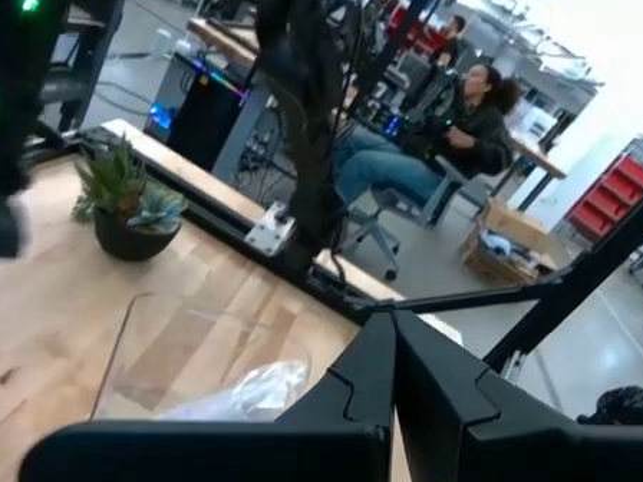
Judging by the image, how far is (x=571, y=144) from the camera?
4.490 m

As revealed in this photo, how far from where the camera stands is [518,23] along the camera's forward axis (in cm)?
466.5

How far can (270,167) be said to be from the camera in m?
3.194

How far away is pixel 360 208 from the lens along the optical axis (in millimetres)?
3300

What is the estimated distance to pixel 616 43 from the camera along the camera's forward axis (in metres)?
4.296

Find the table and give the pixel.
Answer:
[537,157]

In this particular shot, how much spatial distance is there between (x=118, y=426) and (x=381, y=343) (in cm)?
5.6

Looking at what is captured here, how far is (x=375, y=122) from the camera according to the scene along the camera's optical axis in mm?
3076

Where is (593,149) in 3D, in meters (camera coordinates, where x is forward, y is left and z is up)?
(4.398, -2.659, 0.892)

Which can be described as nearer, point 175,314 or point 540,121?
point 175,314

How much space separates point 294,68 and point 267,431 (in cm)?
44.2

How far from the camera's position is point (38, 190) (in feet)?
2.026

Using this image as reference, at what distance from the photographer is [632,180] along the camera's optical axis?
445.3 cm

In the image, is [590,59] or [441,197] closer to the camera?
[441,197]

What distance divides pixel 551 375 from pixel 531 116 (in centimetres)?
276.5

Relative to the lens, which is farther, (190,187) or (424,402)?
(190,187)

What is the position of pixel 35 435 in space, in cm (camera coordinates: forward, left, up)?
(37.5, 22.7, -15.5)

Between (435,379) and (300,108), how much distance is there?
44.2cm
